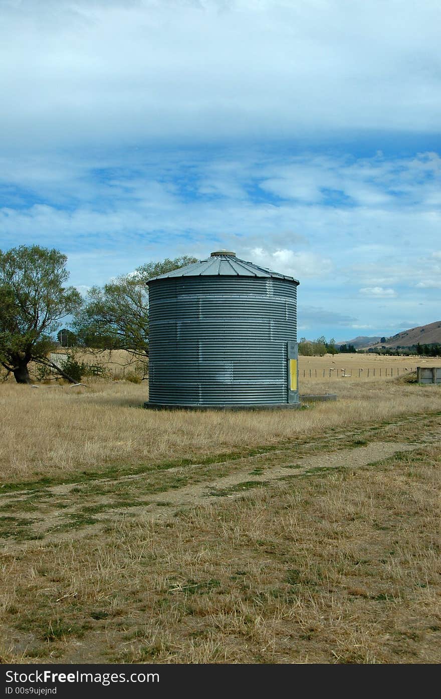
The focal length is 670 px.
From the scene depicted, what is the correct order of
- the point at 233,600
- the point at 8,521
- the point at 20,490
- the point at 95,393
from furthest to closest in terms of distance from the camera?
the point at 95,393, the point at 20,490, the point at 8,521, the point at 233,600

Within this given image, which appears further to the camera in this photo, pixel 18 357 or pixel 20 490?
pixel 18 357

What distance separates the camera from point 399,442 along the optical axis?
16.8m

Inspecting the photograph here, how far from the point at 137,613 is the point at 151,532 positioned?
2481 mm

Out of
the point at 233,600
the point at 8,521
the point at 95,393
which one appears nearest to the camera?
the point at 233,600

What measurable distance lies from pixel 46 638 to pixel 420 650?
2770 millimetres

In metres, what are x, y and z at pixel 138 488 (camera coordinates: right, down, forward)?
(-1.35, 2.29, 11.08)

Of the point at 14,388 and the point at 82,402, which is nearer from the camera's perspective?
the point at 82,402

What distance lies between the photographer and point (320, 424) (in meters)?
20.2

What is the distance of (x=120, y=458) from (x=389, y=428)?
911cm

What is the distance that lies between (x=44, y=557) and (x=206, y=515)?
2533 mm

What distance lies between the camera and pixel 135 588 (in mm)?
6160

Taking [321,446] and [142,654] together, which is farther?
[321,446]

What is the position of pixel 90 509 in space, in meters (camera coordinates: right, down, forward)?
(-1.85, 2.27, 9.59)

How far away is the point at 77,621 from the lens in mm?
5457

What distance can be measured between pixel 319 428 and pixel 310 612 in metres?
14.3

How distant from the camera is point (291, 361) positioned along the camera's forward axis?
1012 inches

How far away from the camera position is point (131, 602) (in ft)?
19.2

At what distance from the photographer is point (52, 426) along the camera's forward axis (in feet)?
58.2

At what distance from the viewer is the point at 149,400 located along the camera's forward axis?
26500 millimetres

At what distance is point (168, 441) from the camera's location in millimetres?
16094

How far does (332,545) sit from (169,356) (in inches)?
703

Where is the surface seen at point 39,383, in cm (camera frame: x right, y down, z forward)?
(-1158, 218, 4309)
